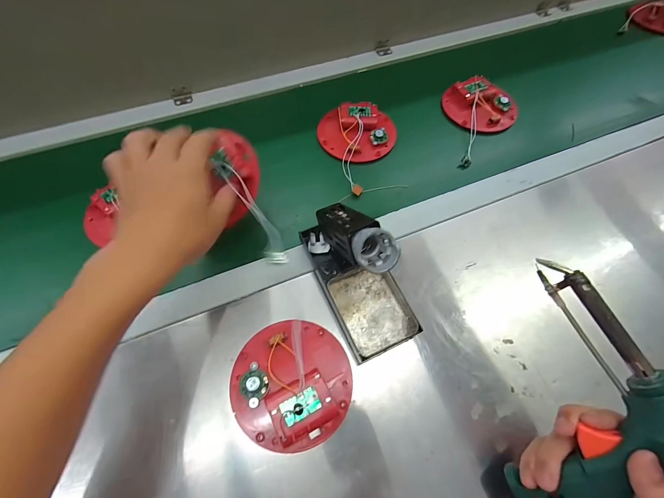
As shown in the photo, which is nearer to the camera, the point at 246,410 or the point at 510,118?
the point at 246,410

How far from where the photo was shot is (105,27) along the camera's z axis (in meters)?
0.441

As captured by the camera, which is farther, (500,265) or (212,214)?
(500,265)

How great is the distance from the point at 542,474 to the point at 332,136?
45.9 centimetres

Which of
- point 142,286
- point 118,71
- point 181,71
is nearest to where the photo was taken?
point 142,286

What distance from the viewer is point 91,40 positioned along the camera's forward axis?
17.36 inches

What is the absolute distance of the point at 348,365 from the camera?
12.90 inches

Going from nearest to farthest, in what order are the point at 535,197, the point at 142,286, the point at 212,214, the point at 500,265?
the point at 142,286 → the point at 212,214 → the point at 500,265 → the point at 535,197

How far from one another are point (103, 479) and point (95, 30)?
575 mm

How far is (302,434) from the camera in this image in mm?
282

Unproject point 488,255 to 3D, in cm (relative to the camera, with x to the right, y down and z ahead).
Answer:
(20.0, 0.9, 39.6)

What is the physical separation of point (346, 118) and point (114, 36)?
14.15 inches

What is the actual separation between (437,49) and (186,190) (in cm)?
59.8

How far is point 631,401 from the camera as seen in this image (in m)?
0.223

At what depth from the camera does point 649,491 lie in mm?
202

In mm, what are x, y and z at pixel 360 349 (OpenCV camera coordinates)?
(31, 107, 328)

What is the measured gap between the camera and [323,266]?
374 mm

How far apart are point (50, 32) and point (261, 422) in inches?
22.30

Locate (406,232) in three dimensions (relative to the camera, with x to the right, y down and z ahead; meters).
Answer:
(0.104, -0.024, 0.433)

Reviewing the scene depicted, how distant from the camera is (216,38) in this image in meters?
0.538

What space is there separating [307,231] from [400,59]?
0.447m

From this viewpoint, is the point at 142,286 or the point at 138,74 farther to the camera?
the point at 138,74

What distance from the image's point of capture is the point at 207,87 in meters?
0.564
